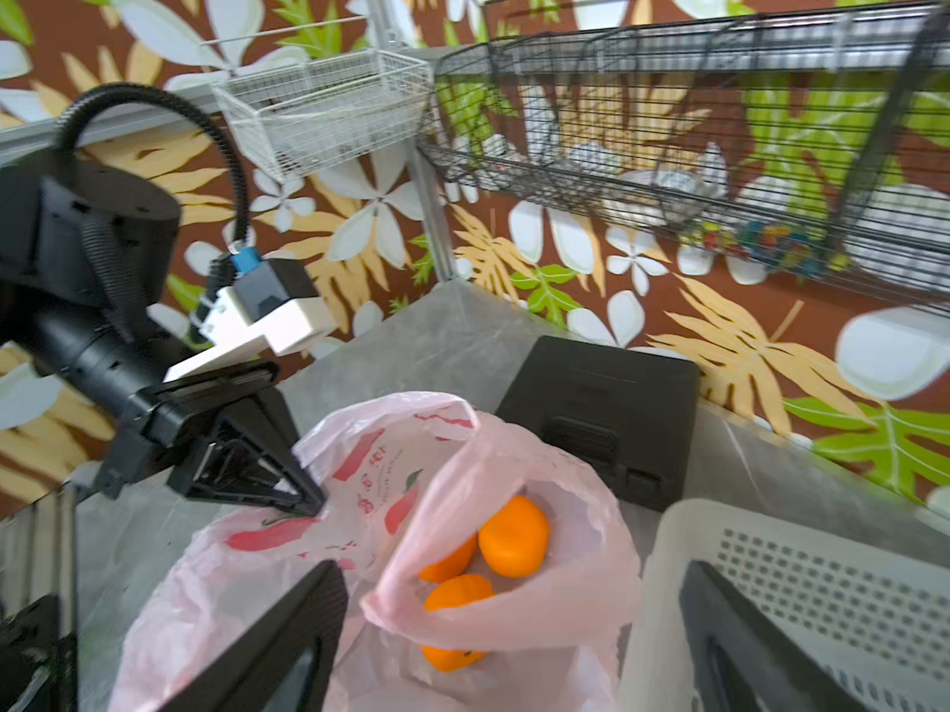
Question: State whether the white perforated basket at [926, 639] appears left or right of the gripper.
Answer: right

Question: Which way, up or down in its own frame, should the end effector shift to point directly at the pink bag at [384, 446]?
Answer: down

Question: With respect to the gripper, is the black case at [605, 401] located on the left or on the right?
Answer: right

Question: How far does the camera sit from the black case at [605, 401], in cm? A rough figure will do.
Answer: 49 centimetres

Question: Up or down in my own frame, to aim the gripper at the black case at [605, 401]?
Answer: down

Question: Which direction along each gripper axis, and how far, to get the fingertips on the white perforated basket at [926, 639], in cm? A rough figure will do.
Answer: 31 centimetres to the right, 22 centimetres down, 12 centimetres forward

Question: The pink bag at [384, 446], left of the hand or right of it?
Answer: left

